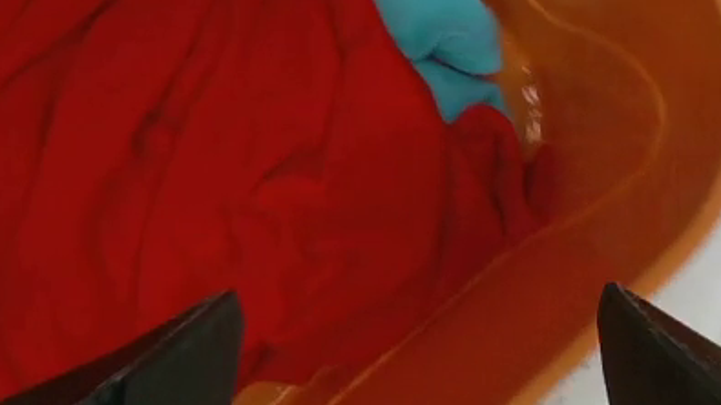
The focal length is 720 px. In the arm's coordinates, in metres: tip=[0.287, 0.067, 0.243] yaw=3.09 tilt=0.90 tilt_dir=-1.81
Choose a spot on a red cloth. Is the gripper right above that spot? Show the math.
Red cloth: at (196, 117)
Where the gripper would land: (332, 265)
Gap right in the picture ≈ -0.056 m
Gap up in the picture ≈ 0.062 m
Picture right, in the arm's axes = (cos(yaw), sin(yaw)) = (cos(3.09), sin(3.09)) = (-0.999, 0.052)
Picture up, in the arm's axes = (-sin(yaw), cos(yaw)) = (-0.052, -0.999)
Move = gap right × picture right + gap up × picture up = -0.056 × (-0.999, 0.052) + 0.062 × (-0.052, -0.999) = (0.053, -0.065) m
Goal = tip + move = (0.287, 0.067) + (0.053, -0.065) = (0.340, 0.002) m
Length of the move = √(0.053² + (-0.065)²) = 0.084 m
Lined up (within 0.02 m)? 0.084 ≥ 0.02, so no
